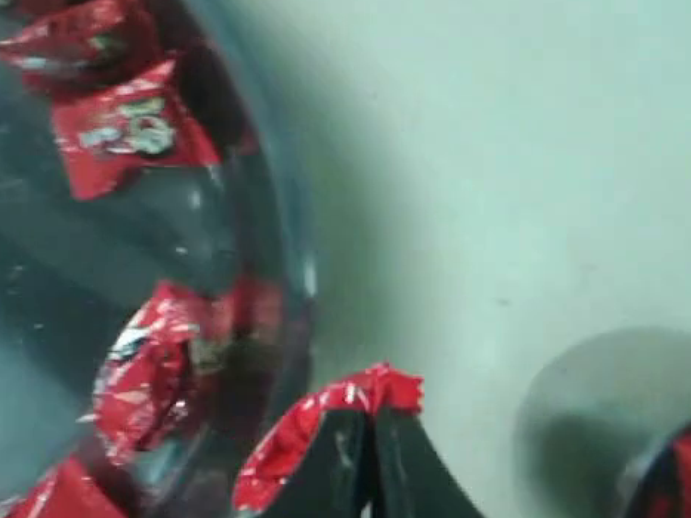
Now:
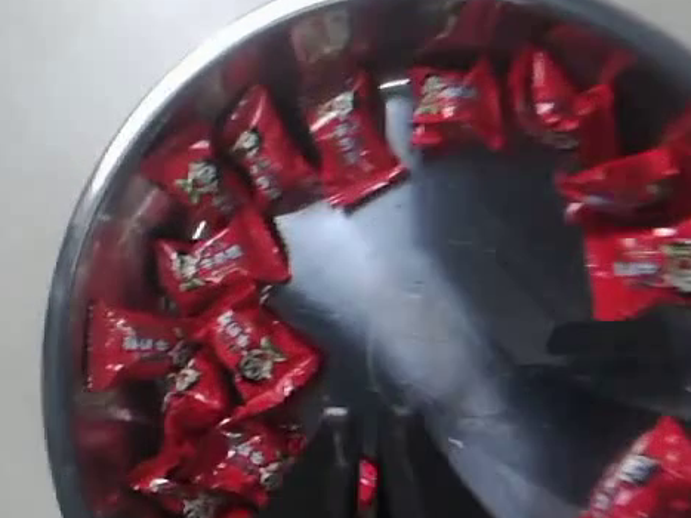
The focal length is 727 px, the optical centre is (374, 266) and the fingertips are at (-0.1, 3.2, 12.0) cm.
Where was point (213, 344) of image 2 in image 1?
out of view
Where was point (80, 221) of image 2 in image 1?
out of view
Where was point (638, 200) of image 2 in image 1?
[85, 57]
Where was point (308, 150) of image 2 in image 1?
out of view
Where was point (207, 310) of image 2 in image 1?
out of view
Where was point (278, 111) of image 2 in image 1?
out of view
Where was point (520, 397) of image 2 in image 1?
[5, 303]
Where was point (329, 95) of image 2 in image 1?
out of view
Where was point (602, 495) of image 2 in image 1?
[100, 380]
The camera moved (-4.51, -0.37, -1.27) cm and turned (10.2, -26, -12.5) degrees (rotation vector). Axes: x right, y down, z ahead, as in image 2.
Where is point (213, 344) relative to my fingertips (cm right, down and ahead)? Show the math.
Match in image 1: out of view, so can't triangulate
Estimated depth ≈ 24.4 cm
Right of the camera = (x - centre x) · depth / focal length = (213 - 374) · 24.4 / 727 = -5.4 cm
Down from the camera = (y - centre y) · depth / focal length = (344 - 266) · 24.4 / 727 = 2.6 cm
Offset = (right, down, depth) - fingertips = (-5.4, 2.6, 24.4) - (-0.1, 3.2, 12.0) = (-5.3, -0.6, 12.4) cm
Between the fingers? no
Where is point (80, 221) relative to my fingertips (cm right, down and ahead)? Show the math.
Match in image 1: out of view, so can't triangulate
Estimated depth ≈ 23.8 cm
Right of the camera = (x - centre x) · depth / focal length = (80 - 374) · 23.8 / 727 = -9.6 cm
Down from the camera = (y - centre y) · depth / focal length = (221 - 266) · 23.8 / 727 = -1.5 cm
Offset = (right, down, depth) - fingertips = (-9.6, -1.5, 23.8) - (-0.1, 3.2, 12.0) = (-9.5, -4.7, 11.8) cm
Between the fingers? no
